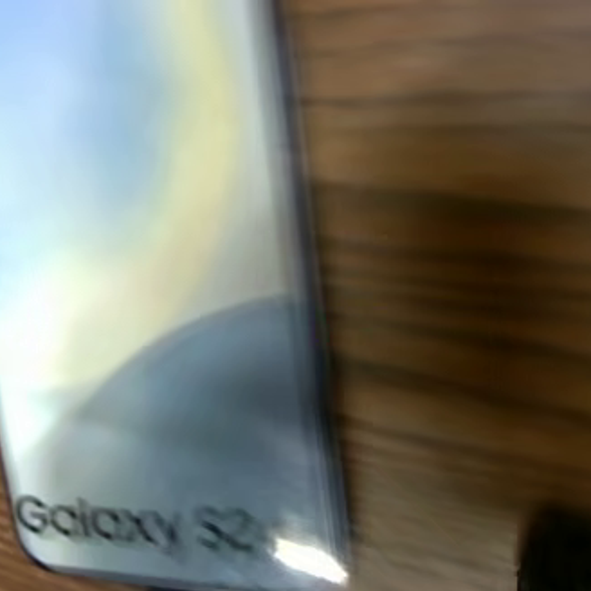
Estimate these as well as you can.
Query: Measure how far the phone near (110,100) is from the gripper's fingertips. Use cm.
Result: 8.0 cm away.
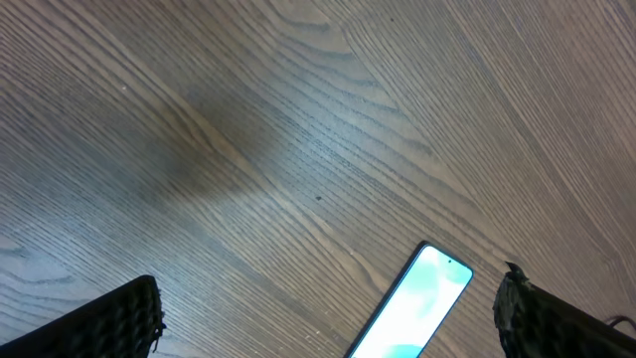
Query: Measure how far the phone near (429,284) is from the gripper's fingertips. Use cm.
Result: 27.6 cm away.
